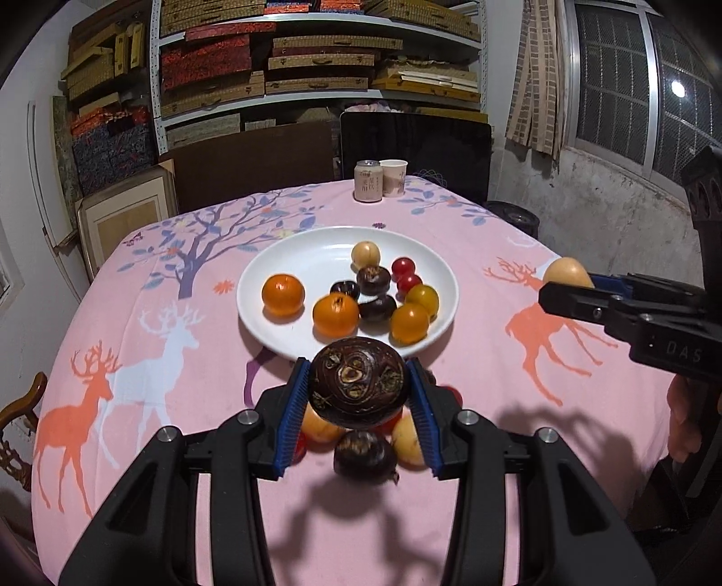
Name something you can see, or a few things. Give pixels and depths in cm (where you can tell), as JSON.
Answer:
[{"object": "white plate", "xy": [289, 334], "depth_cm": 28.3}, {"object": "paper cup", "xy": [394, 177], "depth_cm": 60.6}, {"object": "drink can", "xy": [369, 181], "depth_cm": 58.0}, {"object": "dark brown water chestnut", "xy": [359, 389]}, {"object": "wooden chair", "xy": [29, 401]}]

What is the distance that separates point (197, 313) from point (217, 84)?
1.263m

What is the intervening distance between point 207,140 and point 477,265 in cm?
134.5

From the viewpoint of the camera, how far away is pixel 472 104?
4.493ft

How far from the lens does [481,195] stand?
5.466 feet

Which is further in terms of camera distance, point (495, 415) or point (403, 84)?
point (403, 84)

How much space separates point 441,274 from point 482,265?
0.367 feet

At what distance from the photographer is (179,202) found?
1.133 meters

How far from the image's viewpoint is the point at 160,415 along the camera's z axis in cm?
20.0

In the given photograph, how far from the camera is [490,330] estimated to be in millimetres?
298

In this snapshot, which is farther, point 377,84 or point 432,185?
point 377,84

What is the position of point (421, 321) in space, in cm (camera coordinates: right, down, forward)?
(6.1, 2.3, 25.8)

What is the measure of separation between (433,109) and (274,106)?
2.936 feet

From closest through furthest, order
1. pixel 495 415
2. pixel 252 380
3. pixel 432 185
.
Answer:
pixel 495 415
pixel 252 380
pixel 432 185

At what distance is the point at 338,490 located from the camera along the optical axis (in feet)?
0.554

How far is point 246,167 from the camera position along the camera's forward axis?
3.937 ft

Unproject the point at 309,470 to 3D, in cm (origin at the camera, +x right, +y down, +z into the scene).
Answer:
(-3.6, 13.4, 18.2)

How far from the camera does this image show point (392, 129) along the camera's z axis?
4.098ft
